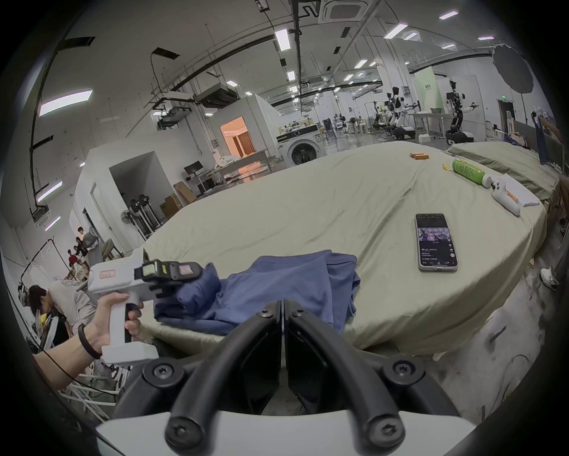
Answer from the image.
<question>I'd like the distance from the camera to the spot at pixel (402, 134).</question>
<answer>About 3.40m.</answer>
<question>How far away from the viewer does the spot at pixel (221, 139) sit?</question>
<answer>About 6.41m.</answer>
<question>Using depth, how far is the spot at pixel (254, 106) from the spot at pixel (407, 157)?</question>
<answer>About 7.09m.</answer>
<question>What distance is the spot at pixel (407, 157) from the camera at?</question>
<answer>About 0.62m.</answer>
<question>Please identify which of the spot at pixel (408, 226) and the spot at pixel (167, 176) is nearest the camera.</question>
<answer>The spot at pixel (408, 226).</answer>
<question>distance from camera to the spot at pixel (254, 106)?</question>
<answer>About 5.66m.</answer>
